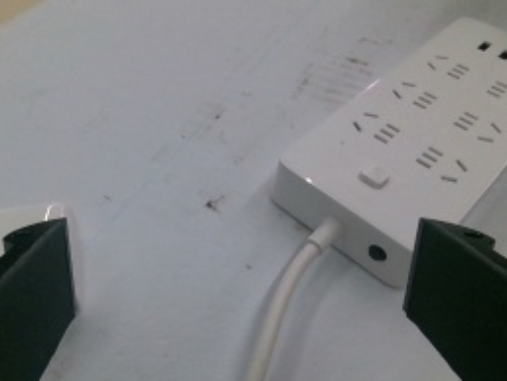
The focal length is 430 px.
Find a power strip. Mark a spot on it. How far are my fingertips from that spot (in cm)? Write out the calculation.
Where the fingertips would meet: pixel (237, 265), depth ≈ 11.4 cm
Power strip: pixel (403, 158), depth ≈ 22.0 cm
Ahead = object depth − fingertip depth = 22.0 − 11.4 = 10.6 cm
Right of the fingertips ≈ 9.4 cm
Down from the fingertips ≈ -4.8 cm
Total distance = √(ahead² + right² + down²) = √(10.6² + 9.4² + (-4.8)²) = 15.0 cm
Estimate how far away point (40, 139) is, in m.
0.269
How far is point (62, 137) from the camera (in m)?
0.270
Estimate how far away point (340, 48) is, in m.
0.333
